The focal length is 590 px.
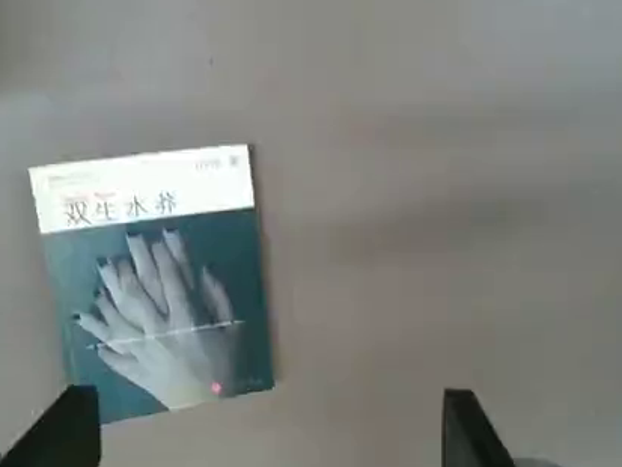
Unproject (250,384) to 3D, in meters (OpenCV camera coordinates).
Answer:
(-0.051, 0.127, 0.499)

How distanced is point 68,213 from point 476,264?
33.4 centimetres

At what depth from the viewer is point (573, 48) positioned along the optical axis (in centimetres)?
46.4

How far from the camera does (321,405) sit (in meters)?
0.53

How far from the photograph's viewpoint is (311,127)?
468mm

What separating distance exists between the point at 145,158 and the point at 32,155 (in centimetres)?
9.7

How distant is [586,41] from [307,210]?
263 mm

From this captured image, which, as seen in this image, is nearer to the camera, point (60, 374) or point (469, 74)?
point (469, 74)

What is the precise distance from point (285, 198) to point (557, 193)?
230 millimetres

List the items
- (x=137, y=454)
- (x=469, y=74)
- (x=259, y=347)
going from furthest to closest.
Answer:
(x=137, y=454) > (x=259, y=347) > (x=469, y=74)

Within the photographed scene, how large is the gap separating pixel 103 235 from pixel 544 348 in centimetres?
39.0

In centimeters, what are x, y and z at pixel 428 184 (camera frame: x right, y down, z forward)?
(9.7, -4.1, 48.3)

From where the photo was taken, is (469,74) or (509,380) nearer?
(469,74)

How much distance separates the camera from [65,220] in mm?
441

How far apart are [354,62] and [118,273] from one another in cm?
24.9

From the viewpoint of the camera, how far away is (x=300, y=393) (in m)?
0.52

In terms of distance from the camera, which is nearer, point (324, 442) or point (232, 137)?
point (232, 137)

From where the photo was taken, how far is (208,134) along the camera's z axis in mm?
465

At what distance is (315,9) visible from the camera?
0.44 m

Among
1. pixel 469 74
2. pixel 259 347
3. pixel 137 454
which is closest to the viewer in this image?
pixel 469 74

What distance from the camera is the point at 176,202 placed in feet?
1.50

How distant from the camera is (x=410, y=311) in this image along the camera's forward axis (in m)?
0.51

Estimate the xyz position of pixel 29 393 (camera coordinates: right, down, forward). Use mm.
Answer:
(-244, 139, 508)
